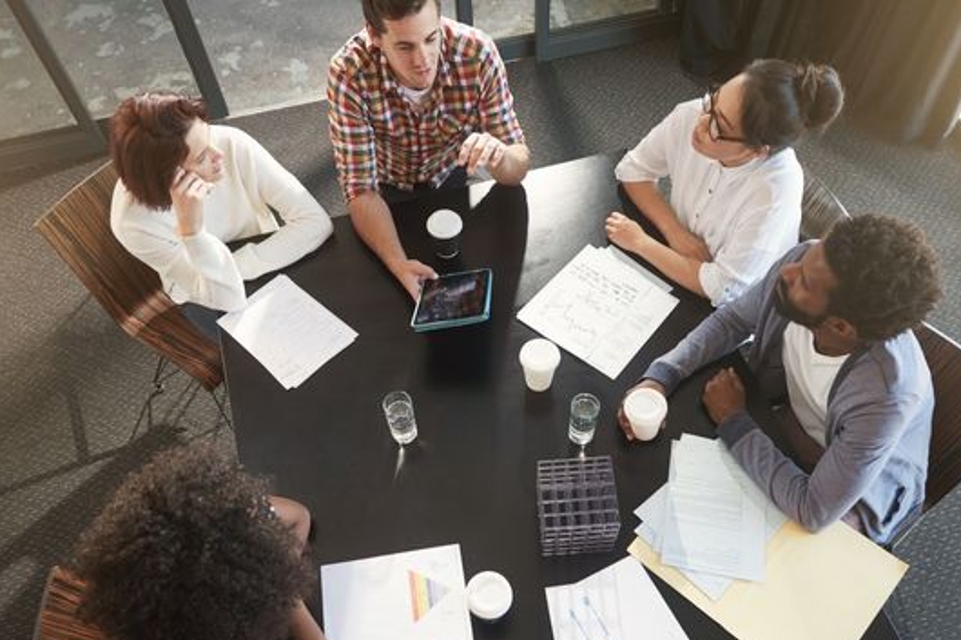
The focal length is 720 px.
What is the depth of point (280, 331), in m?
1.749
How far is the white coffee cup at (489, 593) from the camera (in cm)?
133.0
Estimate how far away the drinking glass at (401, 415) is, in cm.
154.5
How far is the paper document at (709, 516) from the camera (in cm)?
145.1
